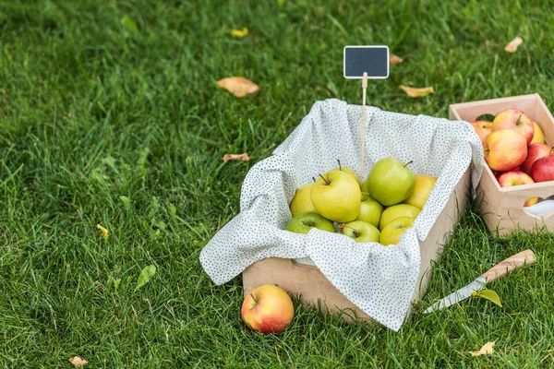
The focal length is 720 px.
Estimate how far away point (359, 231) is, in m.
2.385
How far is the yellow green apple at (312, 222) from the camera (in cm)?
242.8
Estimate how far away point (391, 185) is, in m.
2.475
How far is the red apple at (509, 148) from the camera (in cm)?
261.9
